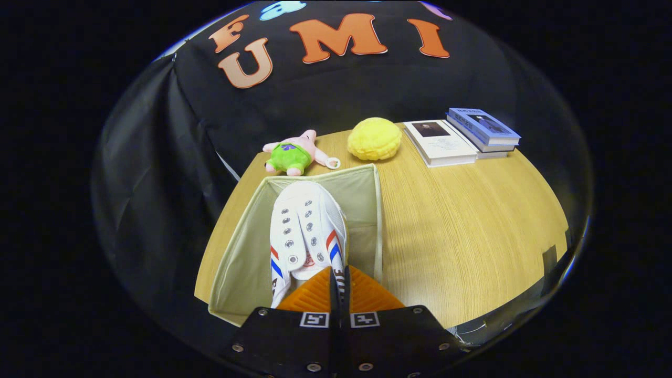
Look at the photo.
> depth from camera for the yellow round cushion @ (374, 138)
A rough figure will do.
0.42 m
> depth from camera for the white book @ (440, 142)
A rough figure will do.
0.44 m
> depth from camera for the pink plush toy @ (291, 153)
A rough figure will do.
0.46 m
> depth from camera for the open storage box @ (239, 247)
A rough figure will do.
0.20 m
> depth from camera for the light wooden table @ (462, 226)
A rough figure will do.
0.28 m
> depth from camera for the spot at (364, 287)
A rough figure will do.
0.10 m
